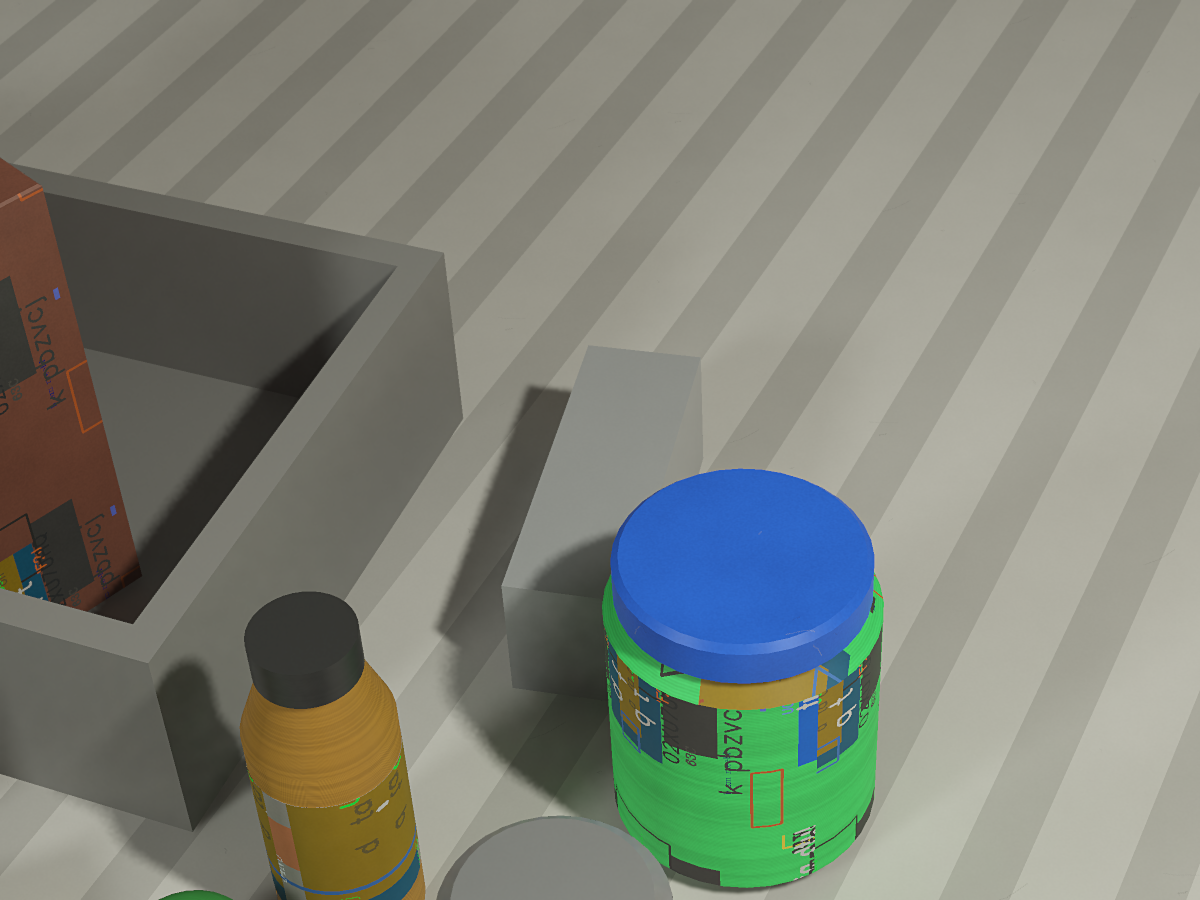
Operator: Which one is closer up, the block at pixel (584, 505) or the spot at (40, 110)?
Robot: the block at pixel (584, 505)
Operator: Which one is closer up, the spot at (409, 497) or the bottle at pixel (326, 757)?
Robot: the bottle at pixel (326, 757)
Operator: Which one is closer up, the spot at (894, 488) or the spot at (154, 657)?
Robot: the spot at (154, 657)
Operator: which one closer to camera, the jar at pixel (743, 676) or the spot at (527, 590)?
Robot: the jar at pixel (743, 676)
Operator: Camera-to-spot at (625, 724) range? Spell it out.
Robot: six hundred forty millimetres
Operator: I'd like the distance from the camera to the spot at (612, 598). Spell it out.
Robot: six hundred thirty-five millimetres
